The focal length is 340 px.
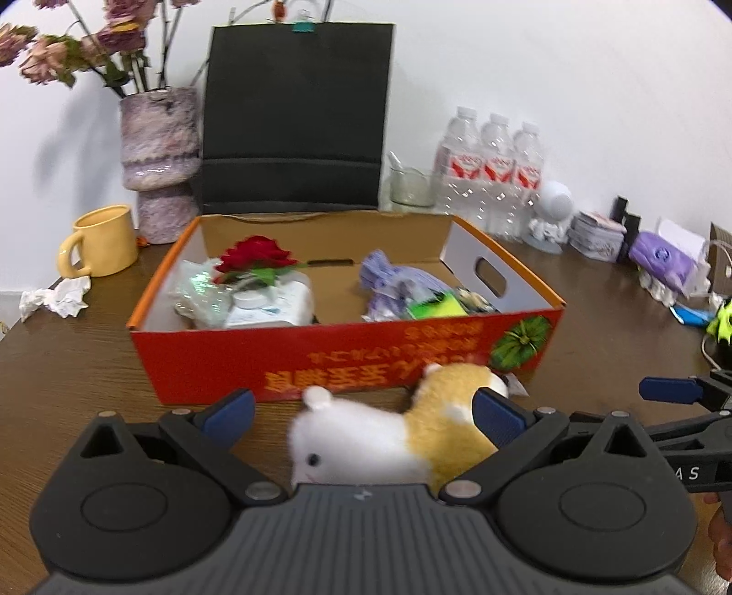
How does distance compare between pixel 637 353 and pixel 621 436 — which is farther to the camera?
pixel 637 353

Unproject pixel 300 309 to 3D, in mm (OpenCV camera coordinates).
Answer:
(-49, 2, 264)

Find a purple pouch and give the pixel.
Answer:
(394, 279)

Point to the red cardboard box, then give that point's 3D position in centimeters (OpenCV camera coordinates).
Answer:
(219, 366), at (-9.3, 3.8, 20.5)

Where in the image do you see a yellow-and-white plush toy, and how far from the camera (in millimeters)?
(389, 435), 162 millimeters

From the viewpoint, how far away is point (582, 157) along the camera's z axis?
0.55 metres

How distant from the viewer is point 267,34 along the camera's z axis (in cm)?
33.3

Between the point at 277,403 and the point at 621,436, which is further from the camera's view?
the point at 277,403

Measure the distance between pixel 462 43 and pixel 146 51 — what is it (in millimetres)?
543

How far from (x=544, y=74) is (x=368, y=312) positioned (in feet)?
1.82

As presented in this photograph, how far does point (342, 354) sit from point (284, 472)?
3.34 inches

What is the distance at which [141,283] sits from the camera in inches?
14.23

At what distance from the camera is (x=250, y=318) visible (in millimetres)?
244

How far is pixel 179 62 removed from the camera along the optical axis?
1.309ft

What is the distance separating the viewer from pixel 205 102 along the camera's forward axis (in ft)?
1.20

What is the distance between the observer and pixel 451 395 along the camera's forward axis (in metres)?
0.18

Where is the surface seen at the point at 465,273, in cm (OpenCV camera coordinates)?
(12.5, -4.1, 40.6)

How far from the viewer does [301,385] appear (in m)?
0.23

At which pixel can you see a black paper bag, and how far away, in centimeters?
(297,124), 39.9 centimeters

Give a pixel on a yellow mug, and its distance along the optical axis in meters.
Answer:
[103,240], 0.347 meters

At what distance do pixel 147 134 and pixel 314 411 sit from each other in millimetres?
438

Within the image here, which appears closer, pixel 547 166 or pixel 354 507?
pixel 354 507
